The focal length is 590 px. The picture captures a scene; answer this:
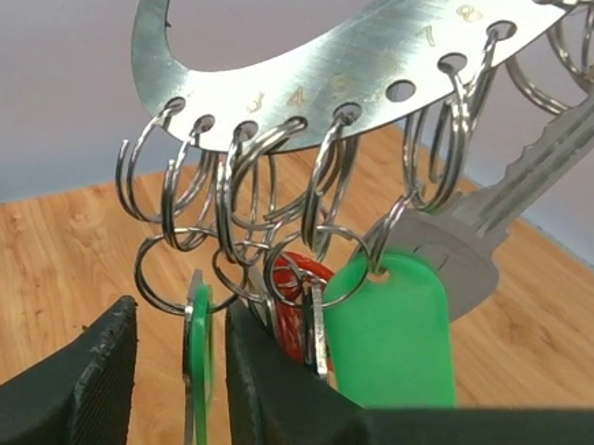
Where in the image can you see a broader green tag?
[387, 327]

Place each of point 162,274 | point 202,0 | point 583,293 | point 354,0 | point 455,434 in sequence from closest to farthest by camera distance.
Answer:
point 455,434, point 162,274, point 583,293, point 202,0, point 354,0

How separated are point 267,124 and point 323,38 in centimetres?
1.6

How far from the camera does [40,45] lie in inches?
27.69

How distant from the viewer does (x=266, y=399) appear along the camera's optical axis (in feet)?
0.272

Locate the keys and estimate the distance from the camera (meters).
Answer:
[517, 198], 0.096 meters

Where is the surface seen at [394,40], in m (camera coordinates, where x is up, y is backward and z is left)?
(0.027, -0.091, -0.014)

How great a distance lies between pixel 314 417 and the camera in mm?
76

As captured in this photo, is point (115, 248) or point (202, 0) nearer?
point (115, 248)

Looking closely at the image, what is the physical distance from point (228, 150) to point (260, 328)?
0.041 metres

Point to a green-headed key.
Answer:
(196, 361)

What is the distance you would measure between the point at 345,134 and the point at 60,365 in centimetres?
5.9

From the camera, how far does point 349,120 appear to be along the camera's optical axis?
0.088m

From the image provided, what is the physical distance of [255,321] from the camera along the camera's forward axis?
12.1 cm

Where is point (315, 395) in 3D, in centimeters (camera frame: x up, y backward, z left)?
(-2.5, -8.6, -0.2)

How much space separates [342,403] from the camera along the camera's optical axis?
3.32 inches

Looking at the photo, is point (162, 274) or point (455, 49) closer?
point (455, 49)

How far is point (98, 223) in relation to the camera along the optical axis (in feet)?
2.354

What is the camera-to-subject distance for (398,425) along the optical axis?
0.035 meters
